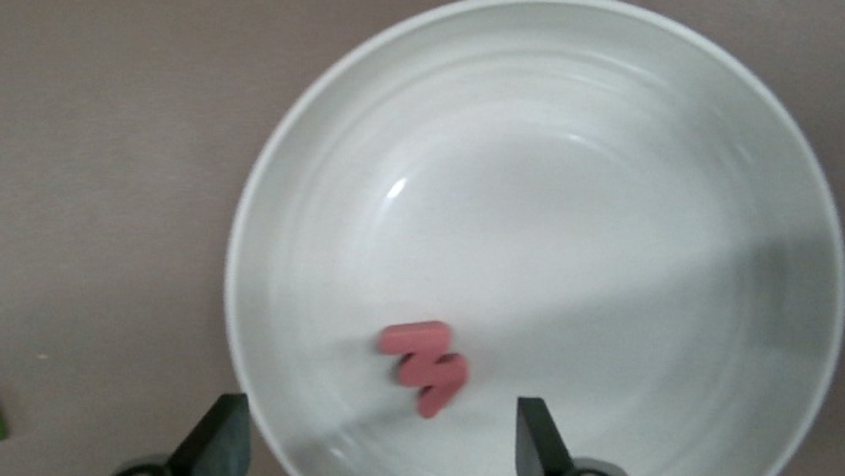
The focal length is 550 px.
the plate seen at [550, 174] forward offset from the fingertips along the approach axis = 3.5 centimeters
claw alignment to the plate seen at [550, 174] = Right 5.5 centimeters and up 7.1 centimeters
